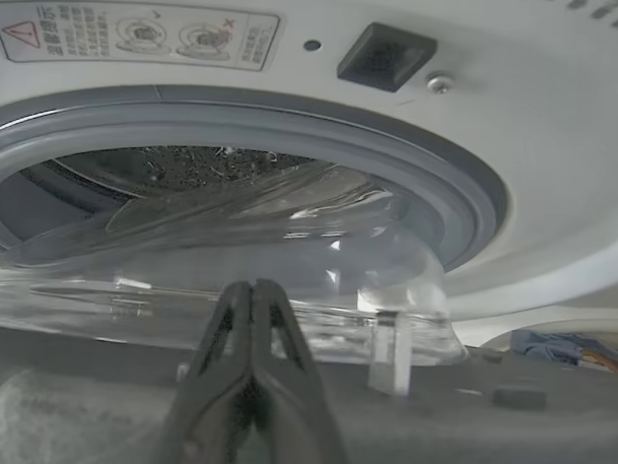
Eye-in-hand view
Q: farther from camera: the surface at column 403, row 140 than the surface at column 479, row 277? (yes/no)
A: no
Q: Of the two, the surface at column 568, row 304 and the surface at column 303, row 134, which one is farther back?
A: the surface at column 568, row 304
Q: So is the surface at column 382, row 142 further from the camera than 9.2 cm, would you say? (yes/no)
A: yes
Q: Guess how far the surface at column 187, row 136 is from the lens. Answer in centimetres.
A: 18.8 cm
Q: The surface at column 382, row 142 to the surface at column 479, row 277, how far? Answer in centimetres.
A: 18.4 cm
Q: how far between the surface at column 303, row 134 and the surface at column 403, row 140
Answer in centimetres.
A: 3.6 cm
Q: Let me know the depth of the surface at column 4, row 76. Answer in centimetres.
A: 16.3 cm
Q: Estimate the true distance between the surface at column 568, row 304 and the surface at column 4, row 76. Answer in centimetres.
A: 34.2 cm
